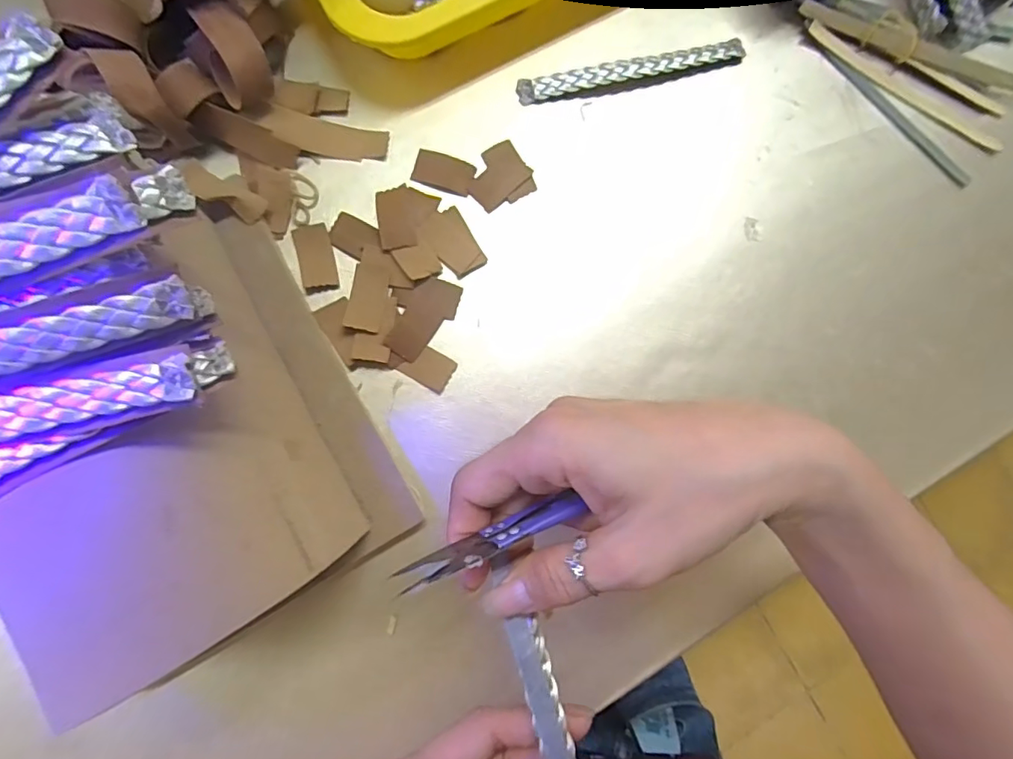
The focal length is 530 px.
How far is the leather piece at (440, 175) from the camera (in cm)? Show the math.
Edge pixels: (414, 162), (473, 182)
Actual size ≈ 3.5 cm
Apparent size = √((473 − 414)² + (182 − 162)²) = 62 px
Distance = focal length × actual size / apparent size = 530 × 3.5 / 62 = 29.9 cm
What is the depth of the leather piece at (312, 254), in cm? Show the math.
Edge pixels: (308, 224), (323, 291)
Actual size ≈ 3.7 cm
Apparent size = √((323 − 308)² + (291 − 224)²) = 69 px
Distance = focal length × actual size / apparent size = 530 × 3.7 / 69 = 28.4 cm
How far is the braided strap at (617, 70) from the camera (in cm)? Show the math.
Edge pixels: (517, 95), (746, 52)
Actual size ≈ 13.7 cm
Apparent size = √((746 − 517)² + (95 − 52)²) = 233 px
Distance = focal length × actual size / apparent size = 530 × 13.7 / 233 = 31.2 cm
